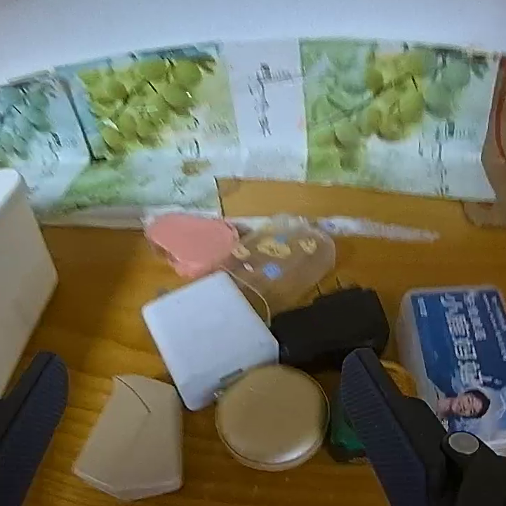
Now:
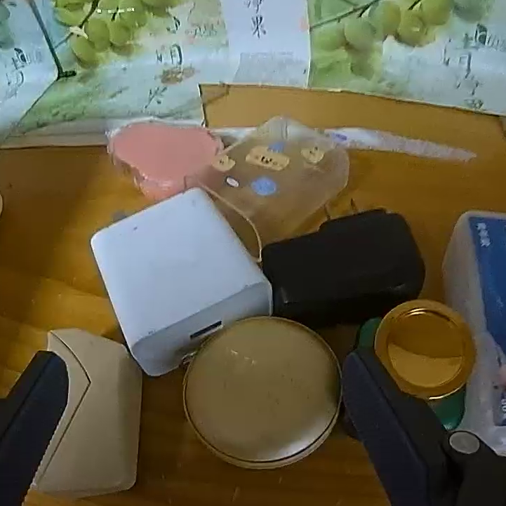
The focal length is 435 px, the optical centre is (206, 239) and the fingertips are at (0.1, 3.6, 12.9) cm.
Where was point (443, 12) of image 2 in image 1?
[418, 112]
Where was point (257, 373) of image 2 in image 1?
[268, 403]
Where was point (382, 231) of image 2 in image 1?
[358, 303]
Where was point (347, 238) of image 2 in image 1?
[332, 308]
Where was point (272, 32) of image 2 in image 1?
[276, 132]
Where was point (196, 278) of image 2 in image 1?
[224, 338]
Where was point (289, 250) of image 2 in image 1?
[290, 318]
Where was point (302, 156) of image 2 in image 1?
[300, 246]
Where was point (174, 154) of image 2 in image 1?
[201, 242]
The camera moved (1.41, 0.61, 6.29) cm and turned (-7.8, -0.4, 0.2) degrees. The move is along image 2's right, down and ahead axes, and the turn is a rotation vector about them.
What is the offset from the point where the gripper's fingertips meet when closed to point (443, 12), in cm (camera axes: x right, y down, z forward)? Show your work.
Match in image 1: (418, 112)
Lens distortion: too large to triangulate
Estimated depth ≈ 22.4 cm
Right of the camera ≈ 15.5 cm
Down from the camera ≈ -14.9 cm
From the fingertips = (right, down, depth) - fingertips = (15.5, -14.9, 22.4) - (0.1, 3.6, 12.9) = (15.4, -18.5, 9.5) cm
If I closed now, would that point be between the fingertips? no
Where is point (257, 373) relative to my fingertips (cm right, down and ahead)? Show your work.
Match in image 1: (268, 403)
Lens distortion: too large to triangulate
Estimated depth ≈ 13.7 cm
Right of the camera ≈ 1.7 cm
Down from the camera ≈ 4.4 cm
From the fingertips = (right, down, depth) - fingertips = (1.7, 4.4, 13.7) - (0.1, 3.6, 12.9) = (1.6, 0.8, 0.8) cm
If I closed now, would that point be between the fingertips? maybe
